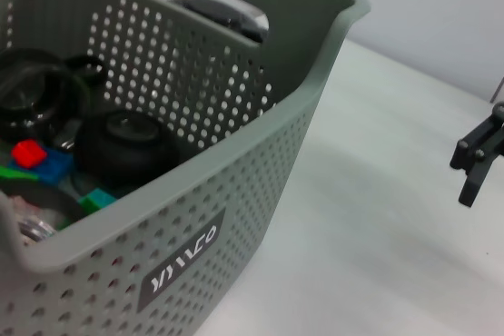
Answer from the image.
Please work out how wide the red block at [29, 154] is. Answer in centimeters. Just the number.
1.9
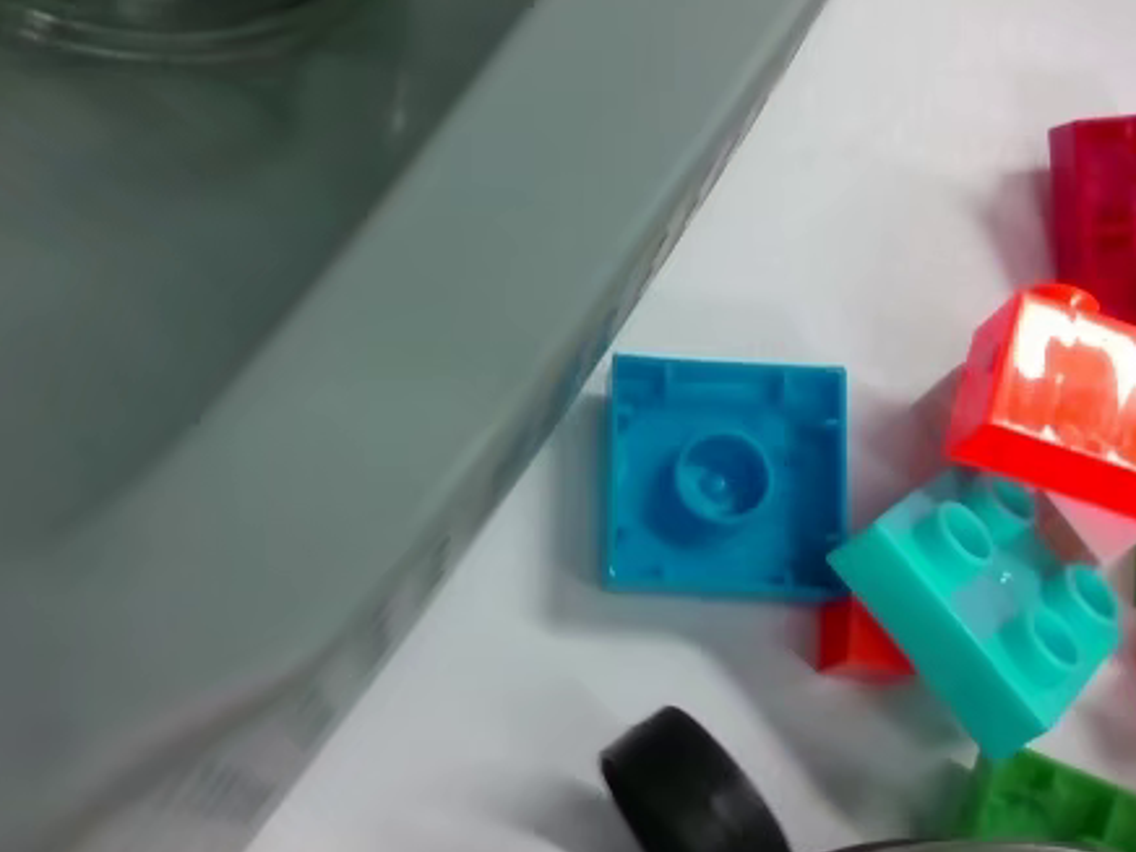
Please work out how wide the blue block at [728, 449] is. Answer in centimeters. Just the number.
3.1
